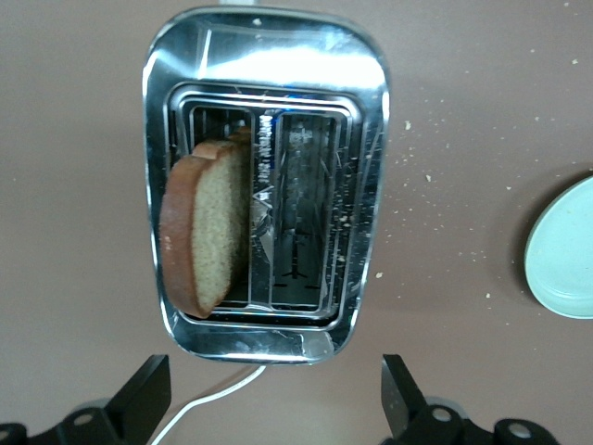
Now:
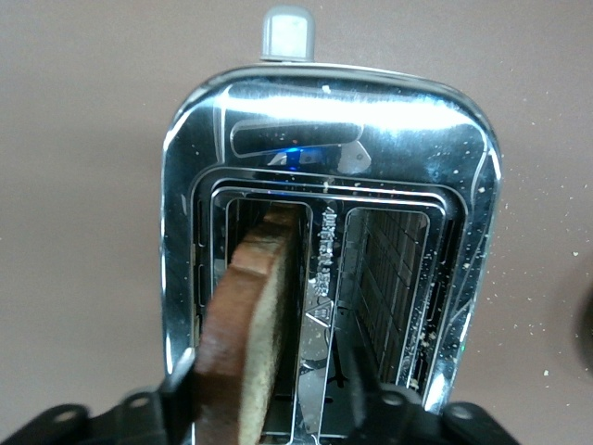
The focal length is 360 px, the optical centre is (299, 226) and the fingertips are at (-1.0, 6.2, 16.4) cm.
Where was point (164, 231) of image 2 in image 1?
[147, 133]
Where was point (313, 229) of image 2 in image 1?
[255, 131]
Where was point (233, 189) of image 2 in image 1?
[196, 100]
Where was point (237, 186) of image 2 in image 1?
[198, 98]
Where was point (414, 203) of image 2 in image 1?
[327, 109]
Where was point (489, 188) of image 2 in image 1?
[380, 95]
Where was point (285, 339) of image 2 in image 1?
[243, 225]
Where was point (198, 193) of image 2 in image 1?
[170, 103]
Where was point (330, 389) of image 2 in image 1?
[284, 279]
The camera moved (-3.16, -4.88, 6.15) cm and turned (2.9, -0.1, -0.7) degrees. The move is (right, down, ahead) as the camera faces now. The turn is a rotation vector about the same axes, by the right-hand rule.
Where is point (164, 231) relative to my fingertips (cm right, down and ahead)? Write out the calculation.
Match in image 1: (147, 133)
Lens distortion: small
With the camera's turn undone = (147, 133) rotated by (-2.9, 0.1, 0.7) degrees = (151, 150)
Shift in y = 150 - 231 = -81 px
Pixels from centre = 150 - 226 = -76 px
Depth = (focal length · move down - pixels from centre · move ahead) / shift = (360 · (-4.88) - (-76) · 6.15) / (-81) = (-1756.8 - (-467.4)) / (-81) = -1289.4 / (-81) = 15.9 cm
Right of the camera = (x - centre x) · depth / focal length = (164 - 299) · 15.9 / 360 = -6.0 cm
Down from the camera = (y - centre y) · depth / focal length = (231 - 226) · 15.9 / 360 = 0.2 cm
Offset = (right, down, depth) - fingertips = (-6.0, 0.2, 15.9) - (-1.0, 6.2, 16.4) = (-5.0, -6.0, -0.5) cm
Would the fingertips close on that exact spot? no
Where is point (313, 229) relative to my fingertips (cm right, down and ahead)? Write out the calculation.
Match in image 1: (255, 131)
Lens distortion: small
With the camera's turn undone = (255, 131) rotated by (-2.9, 0.1, 0.7) degrees = (257, 150)
Shift in y = 150 - 229 = -79 px
Pixels from centre = 150 - 226 = -76 px
Depth = (focal length · move down - pixels from centre · move ahead) / shift = (360 · (-4.88) - (-76) · 6.15) / (-79) = (-1756.8 - (-467.4)) / (-79) = -1289.4 / (-79) = 16.3 cm
Right of the camera = (x - centre x) · depth / focal length = (313 - 299) · 16.3 / 360 = 0.6 cm
Down from the camera = (y - centre y) · depth / focal length = (229 - 226) · 16.3 / 360 = 0.1 cm
Offset = (right, down, depth) - fingertips = (0.6, 0.1, 16.3) - (-1.0, 6.2, 16.4) = (1.6, -6.1, -0.1) cm
Would the fingertips close on that exact spot? no
